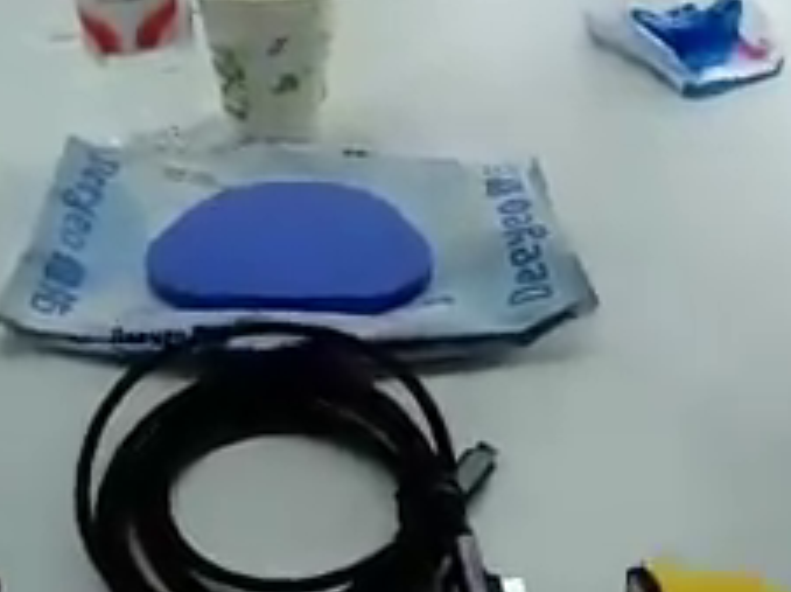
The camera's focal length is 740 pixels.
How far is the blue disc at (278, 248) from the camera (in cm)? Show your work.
True size ≈ 11.0 cm
Opposite edges: (148, 248), (428, 248)
Size in pixels = 428 − 148 = 280 px
Depth = focal length × true size / size in pixels = 740 × 11.0 / 280 = 29.1 cm
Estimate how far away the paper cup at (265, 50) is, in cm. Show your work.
True size ≈ 5.5 cm
Opposite edges: (211, 50), (327, 50)
Size in pixels = 327 − 211 = 116 px
Depth = focal length × true size / size in pixels = 740 × 5.5 / 116 = 35.1 cm
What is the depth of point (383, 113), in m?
0.400
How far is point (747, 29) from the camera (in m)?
0.475
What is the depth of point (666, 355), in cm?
25.0
